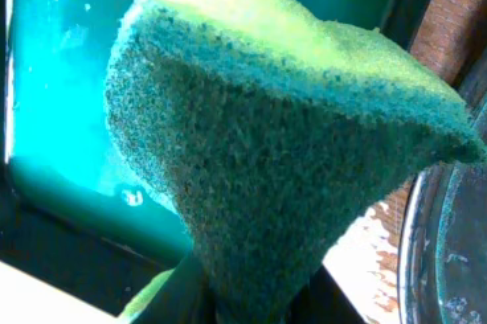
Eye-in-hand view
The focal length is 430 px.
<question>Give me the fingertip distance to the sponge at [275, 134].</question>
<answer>About 46 mm.</answer>
